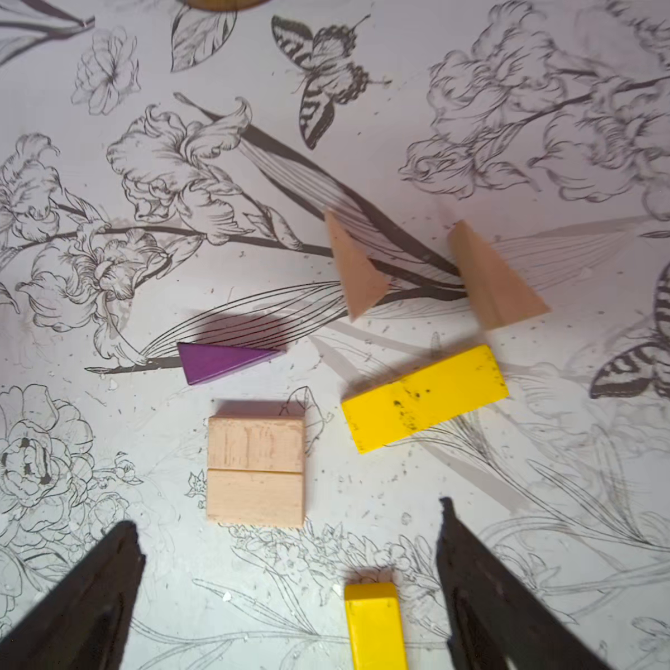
Does the TCP fall short of the purple wedge @ 218,361 after 7 inches along its heading?
No
Going 2 inches along the direction the fingers point: short of the wooden square @ 256,470 still?
Yes
Operator check: the wooden square @ 256,470 left or right of TCP? Reply in plain English.
Left, I think.
Is the purple wedge @ 218,361 right of the gripper or left of it? Reply in plain English.
I'd say left.
